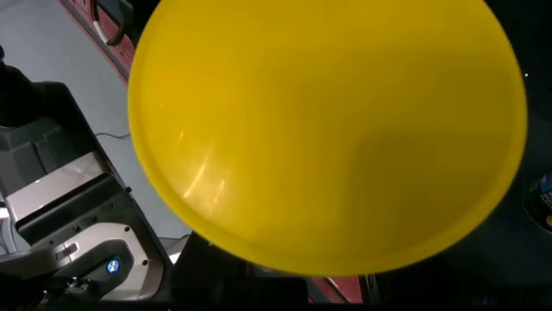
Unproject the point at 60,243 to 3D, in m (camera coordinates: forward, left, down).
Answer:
(0.420, 0.319, 0.129)

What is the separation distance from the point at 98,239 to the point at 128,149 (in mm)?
1135

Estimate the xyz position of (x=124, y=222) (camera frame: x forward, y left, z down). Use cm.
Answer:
(43.5, 23.1, 10.2)

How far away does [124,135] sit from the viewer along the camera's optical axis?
140.2 cm

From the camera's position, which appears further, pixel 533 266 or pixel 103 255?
pixel 103 255

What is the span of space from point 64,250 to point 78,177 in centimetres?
11.3

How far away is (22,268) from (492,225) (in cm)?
55.3

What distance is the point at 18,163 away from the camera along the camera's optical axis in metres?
0.459

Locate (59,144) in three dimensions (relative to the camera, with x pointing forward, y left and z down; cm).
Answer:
(47.7, 36.4, -2.0)

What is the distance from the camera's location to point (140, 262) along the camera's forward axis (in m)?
0.397

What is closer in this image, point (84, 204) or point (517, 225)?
point (517, 225)

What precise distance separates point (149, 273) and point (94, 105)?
53.65 inches

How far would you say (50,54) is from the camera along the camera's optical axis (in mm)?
1524

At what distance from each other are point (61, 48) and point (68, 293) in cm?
165.6

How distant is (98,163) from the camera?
0.468m

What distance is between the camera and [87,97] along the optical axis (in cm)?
145.6

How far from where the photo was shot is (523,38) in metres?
0.305

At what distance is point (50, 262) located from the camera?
0.396m

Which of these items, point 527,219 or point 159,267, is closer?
point 527,219

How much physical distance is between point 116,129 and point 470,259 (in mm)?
1517

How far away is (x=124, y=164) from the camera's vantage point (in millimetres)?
1395
